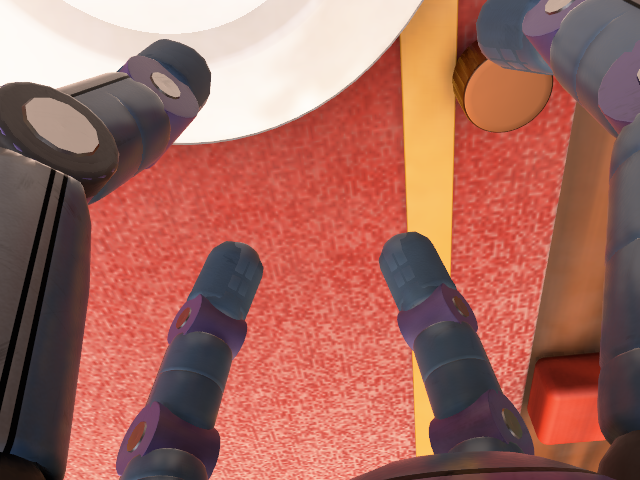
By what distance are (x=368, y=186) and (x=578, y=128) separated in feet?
0.405

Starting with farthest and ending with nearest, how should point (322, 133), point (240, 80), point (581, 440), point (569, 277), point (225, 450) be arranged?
point (225, 450), point (581, 440), point (569, 277), point (322, 133), point (240, 80)

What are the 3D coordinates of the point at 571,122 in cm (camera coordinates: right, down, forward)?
(13.8, -6.4, 28.6)

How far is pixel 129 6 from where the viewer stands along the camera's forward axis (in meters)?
0.238

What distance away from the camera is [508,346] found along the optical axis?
402 millimetres

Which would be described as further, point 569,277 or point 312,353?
point 312,353

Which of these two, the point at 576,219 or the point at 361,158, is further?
the point at 576,219

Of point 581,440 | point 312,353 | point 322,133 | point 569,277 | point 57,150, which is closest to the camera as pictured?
point 57,150

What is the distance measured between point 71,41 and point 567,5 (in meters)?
0.215

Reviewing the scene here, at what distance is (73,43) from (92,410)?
12.75 inches

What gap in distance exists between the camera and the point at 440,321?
171 mm

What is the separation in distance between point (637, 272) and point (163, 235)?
0.300 meters

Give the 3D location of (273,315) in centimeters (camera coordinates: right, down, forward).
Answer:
(-3.4, 5.4, 37.7)

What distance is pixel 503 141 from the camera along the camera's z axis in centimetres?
29.2

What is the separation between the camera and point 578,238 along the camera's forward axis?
0.348 metres

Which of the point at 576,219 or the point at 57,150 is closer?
the point at 57,150

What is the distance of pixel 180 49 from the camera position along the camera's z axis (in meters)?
0.143

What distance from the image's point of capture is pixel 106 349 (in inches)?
15.63

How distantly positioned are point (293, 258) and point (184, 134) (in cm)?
11.5

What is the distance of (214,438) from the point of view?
6.10 inches

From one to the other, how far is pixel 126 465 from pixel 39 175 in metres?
0.098

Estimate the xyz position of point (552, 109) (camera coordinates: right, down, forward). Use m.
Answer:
(0.125, -0.070, 0.281)

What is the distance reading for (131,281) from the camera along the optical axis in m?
0.354
